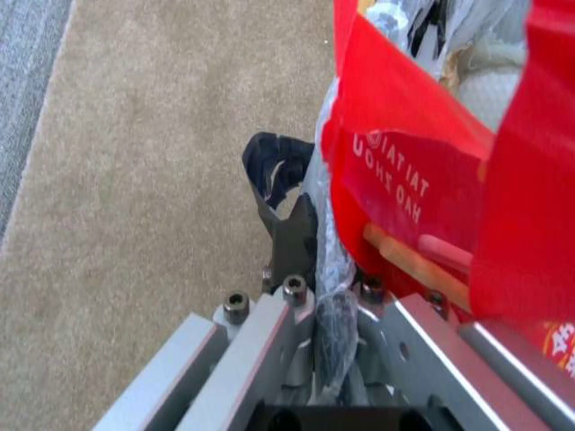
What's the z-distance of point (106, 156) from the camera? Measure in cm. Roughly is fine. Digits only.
49
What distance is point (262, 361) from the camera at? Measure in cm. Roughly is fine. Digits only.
7
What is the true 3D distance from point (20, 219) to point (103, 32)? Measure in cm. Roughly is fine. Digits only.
33
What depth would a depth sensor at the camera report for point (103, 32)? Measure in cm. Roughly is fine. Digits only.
60
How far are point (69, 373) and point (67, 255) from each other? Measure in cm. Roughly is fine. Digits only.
13
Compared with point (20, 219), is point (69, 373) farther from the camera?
no
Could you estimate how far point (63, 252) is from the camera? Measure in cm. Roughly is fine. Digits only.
43
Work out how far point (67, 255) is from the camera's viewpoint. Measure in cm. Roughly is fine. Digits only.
43
